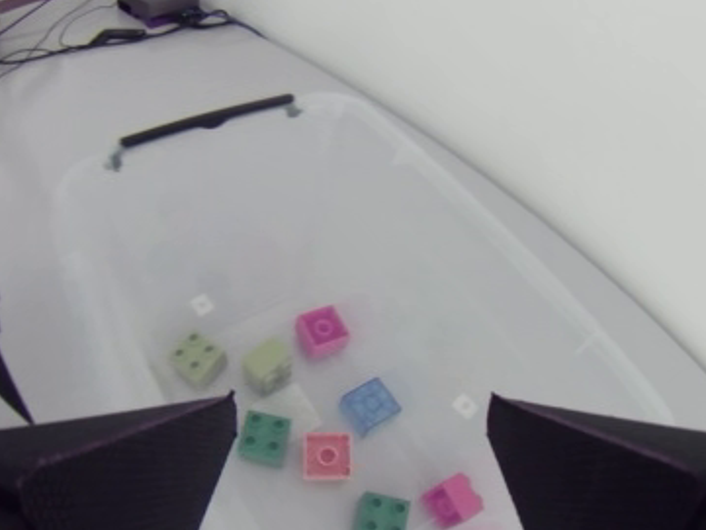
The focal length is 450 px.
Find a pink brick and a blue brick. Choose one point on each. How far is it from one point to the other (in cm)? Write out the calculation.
Pink brick: at (323, 329), depth ≈ 34.3 cm
Blue brick: at (368, 407), depth ≈ 30.7 cm
Gap in the image plane ≈ 6.3 cm
Depth gap = 34.3 − 30.7 = 3.6 cm
Straight-line distance = √(gap in the image plane² + depth gap²) = √(6.3² + 3.6²) = 7.3 cm
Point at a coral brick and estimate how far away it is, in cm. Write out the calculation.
Position in the image: (329, 458)
Opposite edges: (302, 456), (351, 456)
Span in the image = 351 − 302 = 49 px
True span ≈ 3.3 cm
Distance from the camera = focal length × true span ÷ span in the image = 450 × 3.3 ÷ 49 = 30.3 cm
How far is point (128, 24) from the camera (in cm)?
70.9
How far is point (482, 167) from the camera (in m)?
0.549
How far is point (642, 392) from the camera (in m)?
0.171
